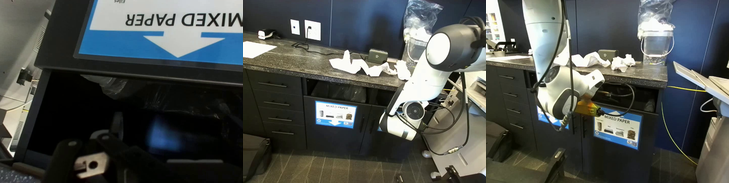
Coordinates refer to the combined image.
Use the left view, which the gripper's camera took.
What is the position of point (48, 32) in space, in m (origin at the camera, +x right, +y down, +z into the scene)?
(-0.113, -0.092, 0.304)

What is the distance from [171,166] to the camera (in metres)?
0.090

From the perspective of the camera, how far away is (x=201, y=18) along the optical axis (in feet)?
0.719

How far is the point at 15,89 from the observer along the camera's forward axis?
671 mm

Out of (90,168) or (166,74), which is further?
(166,74)

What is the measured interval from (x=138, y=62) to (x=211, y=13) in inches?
4.17

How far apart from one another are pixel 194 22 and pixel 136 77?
0.097 m

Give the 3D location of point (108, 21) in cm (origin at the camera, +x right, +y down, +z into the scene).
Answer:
(-1.8, -9.9, 26.7)

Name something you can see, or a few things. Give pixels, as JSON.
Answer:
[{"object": "clear liner", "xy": [112, 86]}]

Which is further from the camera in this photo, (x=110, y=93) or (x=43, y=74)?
(x=110, y=93)

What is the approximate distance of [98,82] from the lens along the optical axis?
388 millimetres

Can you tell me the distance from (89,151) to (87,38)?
197 millimetres

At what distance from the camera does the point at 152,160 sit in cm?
8.6

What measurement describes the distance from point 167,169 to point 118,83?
35.0 cm

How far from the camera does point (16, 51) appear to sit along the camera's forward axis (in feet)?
2.182

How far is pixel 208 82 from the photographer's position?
0.653 feet

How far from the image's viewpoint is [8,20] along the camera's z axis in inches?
24.75

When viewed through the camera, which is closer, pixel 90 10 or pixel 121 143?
pixel 121 143
